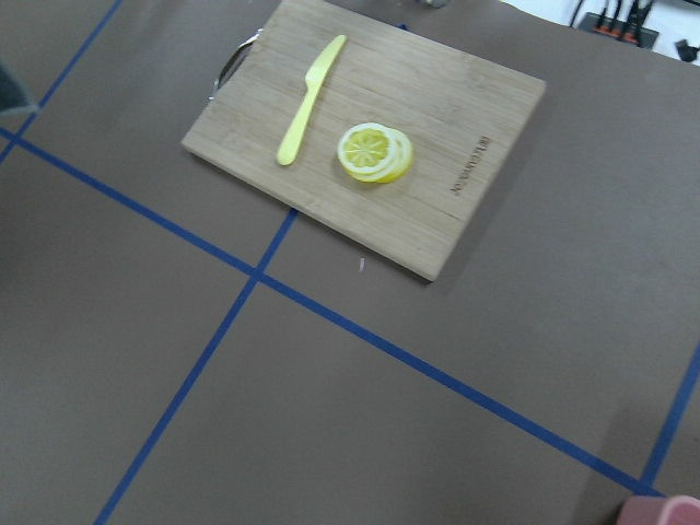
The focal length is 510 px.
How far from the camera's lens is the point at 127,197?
591 mm

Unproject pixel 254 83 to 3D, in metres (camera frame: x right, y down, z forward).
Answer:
(-0.113, -0.206, 0.588)

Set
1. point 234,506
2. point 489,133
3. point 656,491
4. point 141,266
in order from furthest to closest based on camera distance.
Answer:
point 141,266
point 489,133
point 234,506
point 656,491

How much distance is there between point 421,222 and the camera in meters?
0.496

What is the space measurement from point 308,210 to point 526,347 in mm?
250

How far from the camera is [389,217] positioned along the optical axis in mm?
504

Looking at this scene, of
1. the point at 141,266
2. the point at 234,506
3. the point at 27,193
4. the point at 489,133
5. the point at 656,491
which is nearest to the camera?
the point at 656,491

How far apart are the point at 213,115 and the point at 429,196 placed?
0.272 m

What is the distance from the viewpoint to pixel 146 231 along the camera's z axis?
57.2 cm

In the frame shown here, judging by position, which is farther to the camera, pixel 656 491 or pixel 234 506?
pixel 234 506

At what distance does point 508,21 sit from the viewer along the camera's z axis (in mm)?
565

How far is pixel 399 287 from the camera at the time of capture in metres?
0.496

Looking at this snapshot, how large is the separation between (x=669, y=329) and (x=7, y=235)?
718 millimetres

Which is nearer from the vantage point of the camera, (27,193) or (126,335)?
(126,335)

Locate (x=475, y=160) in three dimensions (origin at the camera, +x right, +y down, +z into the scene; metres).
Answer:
(0.124, -0.101, 0.506)

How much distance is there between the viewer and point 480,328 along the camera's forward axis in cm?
46.9

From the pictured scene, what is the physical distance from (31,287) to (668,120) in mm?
704

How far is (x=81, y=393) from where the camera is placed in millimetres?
524

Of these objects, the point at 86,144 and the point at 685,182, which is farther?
the point at 86,144

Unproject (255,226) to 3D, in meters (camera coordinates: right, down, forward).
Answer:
(-0.104, -0.037, 0.547)

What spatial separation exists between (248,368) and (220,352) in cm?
3.5

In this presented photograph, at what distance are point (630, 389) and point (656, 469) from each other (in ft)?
0.210

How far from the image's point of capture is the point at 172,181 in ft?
1.924
